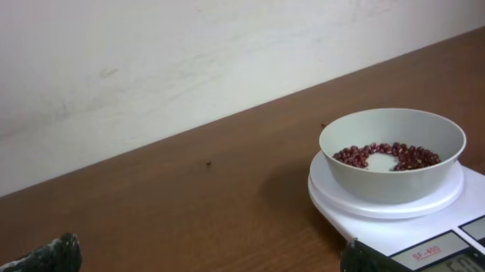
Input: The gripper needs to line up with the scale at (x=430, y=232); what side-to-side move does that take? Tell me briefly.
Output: That's 18.6cm right.
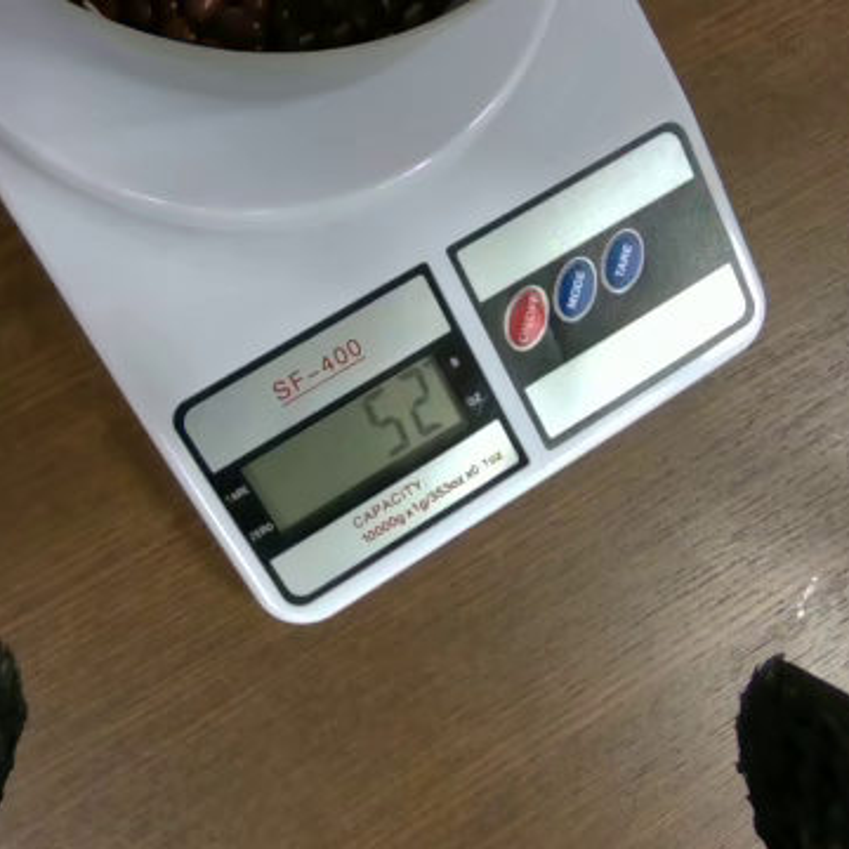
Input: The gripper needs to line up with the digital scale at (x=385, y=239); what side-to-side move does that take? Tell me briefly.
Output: That's 0.2cm left.
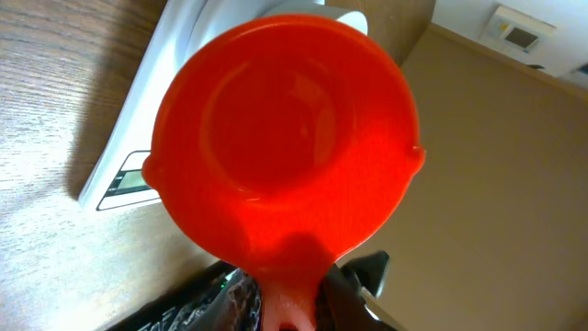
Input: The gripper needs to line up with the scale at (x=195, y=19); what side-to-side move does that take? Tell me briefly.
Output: That's 5.3cm left.
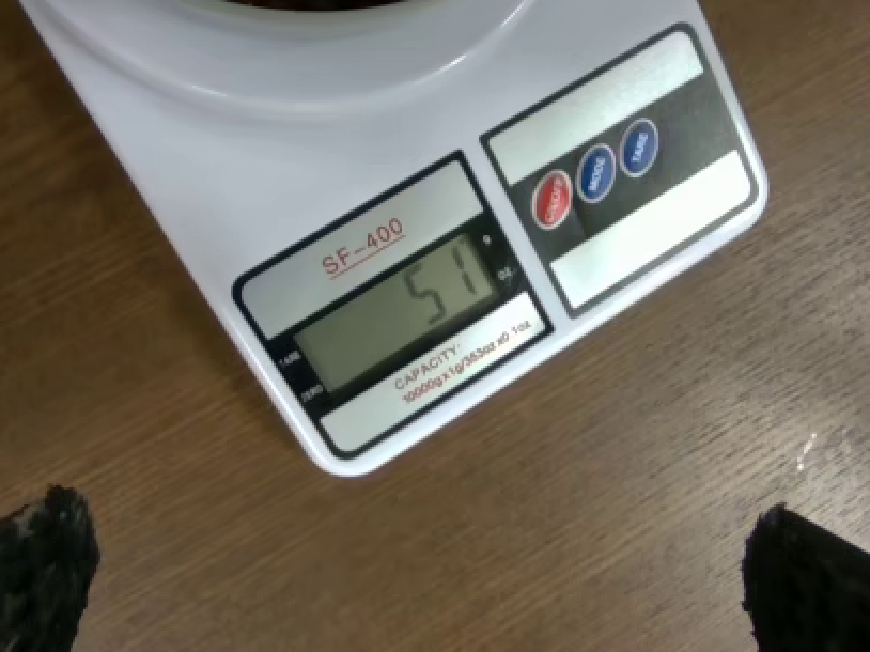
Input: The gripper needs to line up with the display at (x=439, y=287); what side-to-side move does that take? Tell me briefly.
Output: That's 0.2cm right.
